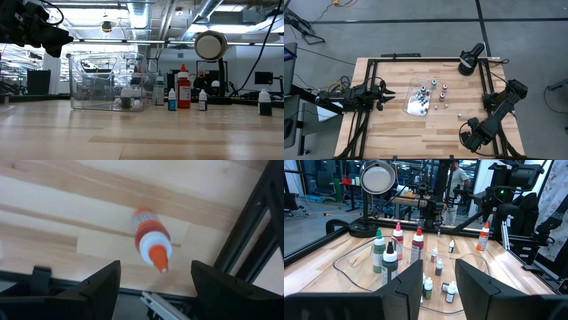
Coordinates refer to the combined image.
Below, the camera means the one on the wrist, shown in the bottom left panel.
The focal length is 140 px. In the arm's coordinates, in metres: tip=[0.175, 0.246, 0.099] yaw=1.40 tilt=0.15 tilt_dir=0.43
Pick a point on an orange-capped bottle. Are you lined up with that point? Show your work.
Orange-capped bottle: at (151, 242)
Going straight down, the gripper lands at: (156, 265)
Offset right in the image: about -0.002 m
Offset up in the image: about 0.010 m
Image right, in the arm's axes = (cos(yaw), sin(yaw)) = (cos(1.40), sin(1.40)) = (0.170, 0.985)
Image up, in the arm's axes = (-sin(yaw), cos(yaw)) = (-0.985, 0.170)
Move = offset right * image right + offset up * image up = -0.002 * (0.170, 0.985) + 0.010 * (-0.985, 0.170) = (-0.010, 0.000) m
Target = tip + move = (0.175, 0.246) + (-0.010, 0.000) = (0.165, 0.246) m
Length of the move = sqrt((-0.010)^2 + 0.000^2) = 0.010 m
Lined up (within 0.02 m)? 0.010 < 0.02, so yes
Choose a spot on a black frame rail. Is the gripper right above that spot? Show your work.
Black frame rail: at (249, 226)
Going straight down, the gripper lands at: (156, 265)
Offset right in the image: about 0.157 m
Offset up in the image: about -0.012 m (as if seen from straight overhead; perspective puts the point's pixel above the landing spot)
Image right, in the arm's axes = (cos(yaw), sin(yaw)) = (cos(1.40), sin(1.40)) = (0.170, 0.985)
Image up, in the arm's axes = (-sin(yaw), cos(yaw)) = (-0.985, 0.170)
Move = offset right * image right + offset up * image up = 0.157 * (0.170, 0.985) + (-0.012) * (-0.985, 0.170) = (0.039, 0.153) m
Target = tip + move = (0.175, 0.246) + (0.039, 0.153) = (0.214, 0.399) m
Length of the move = sqrt(0.039^2 + 0.153^2) = 0.158 m
Lined up (within 0.02 m)? 0.158 >= 0.02, so no
